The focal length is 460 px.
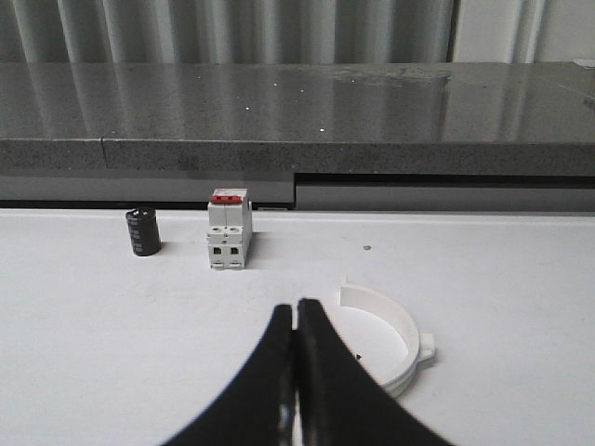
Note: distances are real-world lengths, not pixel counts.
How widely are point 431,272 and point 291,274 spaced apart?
142mm

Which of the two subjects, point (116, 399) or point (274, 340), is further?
point (116, 399)

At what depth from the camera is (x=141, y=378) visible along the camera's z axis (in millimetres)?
345

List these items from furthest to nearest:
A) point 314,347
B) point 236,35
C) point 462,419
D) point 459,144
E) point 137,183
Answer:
point 236,35 > point 137,183 > point 459,144 > point 462,419 > point 314,347

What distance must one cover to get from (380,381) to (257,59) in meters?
0.888

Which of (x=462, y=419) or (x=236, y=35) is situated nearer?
(x=462, y=419)

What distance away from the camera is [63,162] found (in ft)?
1.869

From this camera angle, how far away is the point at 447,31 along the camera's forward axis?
100.3 centimetres

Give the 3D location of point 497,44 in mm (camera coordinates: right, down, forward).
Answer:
(444, -367, 1009)

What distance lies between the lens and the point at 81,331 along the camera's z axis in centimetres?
39.2

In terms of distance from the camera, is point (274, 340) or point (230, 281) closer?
point (274, 340)

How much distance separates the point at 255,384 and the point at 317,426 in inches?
0.62

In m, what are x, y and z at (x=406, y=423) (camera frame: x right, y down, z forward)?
(0.016, 0.030, 0.065)

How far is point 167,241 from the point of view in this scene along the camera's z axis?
1.726 feet

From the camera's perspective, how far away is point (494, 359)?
14.09 inches

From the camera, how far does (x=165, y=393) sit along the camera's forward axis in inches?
13.06

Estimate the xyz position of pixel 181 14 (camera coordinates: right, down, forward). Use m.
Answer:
(-0.246, -0.432, 1.007)

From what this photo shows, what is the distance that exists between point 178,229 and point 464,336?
13.26 inches

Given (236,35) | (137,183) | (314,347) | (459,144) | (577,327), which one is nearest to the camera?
(314,347)

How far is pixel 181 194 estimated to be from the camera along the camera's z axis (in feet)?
1.936

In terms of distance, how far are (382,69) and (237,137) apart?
53.2cm

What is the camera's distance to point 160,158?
556 mm

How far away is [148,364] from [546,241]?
43.6 centimetres
